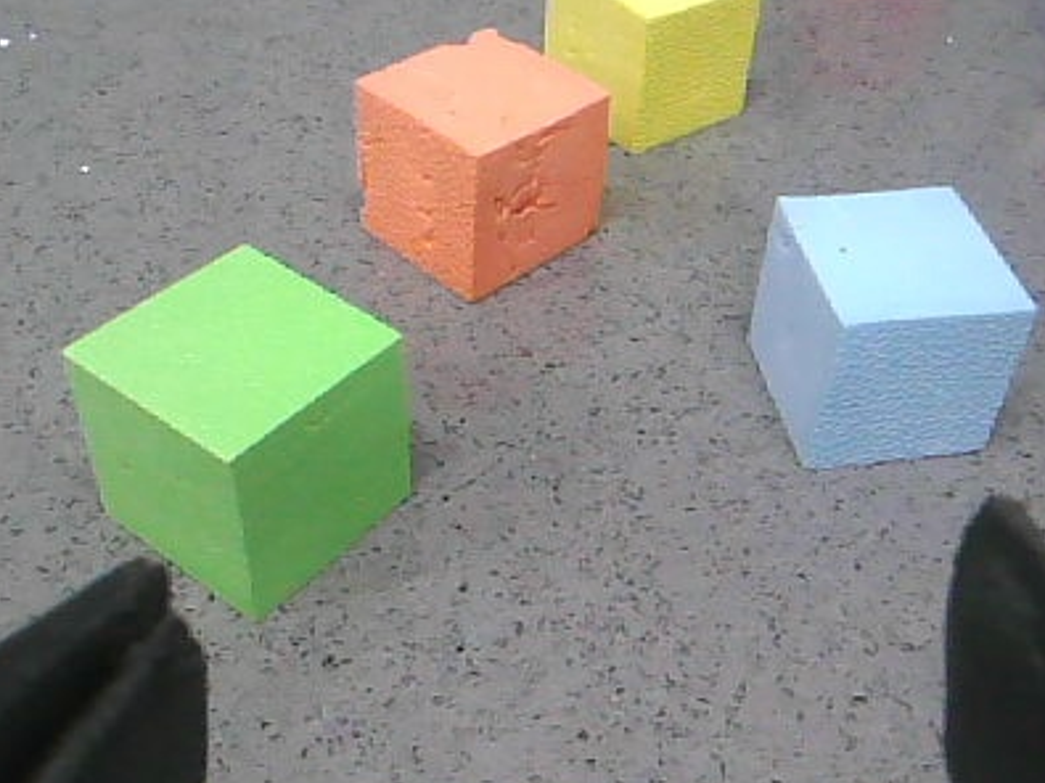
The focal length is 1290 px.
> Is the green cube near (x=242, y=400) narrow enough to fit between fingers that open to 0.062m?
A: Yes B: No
B
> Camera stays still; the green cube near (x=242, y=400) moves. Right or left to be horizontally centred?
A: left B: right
B
